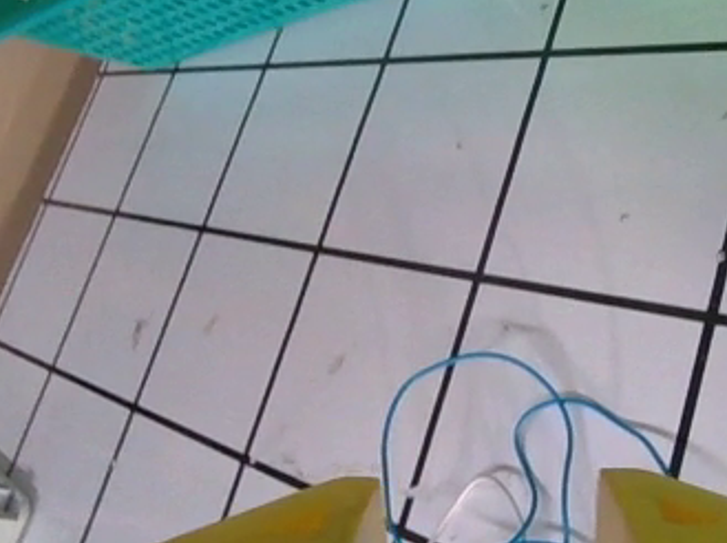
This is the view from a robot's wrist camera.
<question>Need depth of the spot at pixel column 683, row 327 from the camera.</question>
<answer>27.9cm</answer>
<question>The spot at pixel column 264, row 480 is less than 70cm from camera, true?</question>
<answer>Yes</answer>
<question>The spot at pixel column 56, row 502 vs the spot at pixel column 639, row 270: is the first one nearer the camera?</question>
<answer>No</answer>
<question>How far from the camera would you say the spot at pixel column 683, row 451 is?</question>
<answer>26.7cm</answer>
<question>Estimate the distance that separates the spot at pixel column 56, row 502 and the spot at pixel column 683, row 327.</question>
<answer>36.5cm</answer>
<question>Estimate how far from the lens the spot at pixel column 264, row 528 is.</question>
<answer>8.1cm</answer>
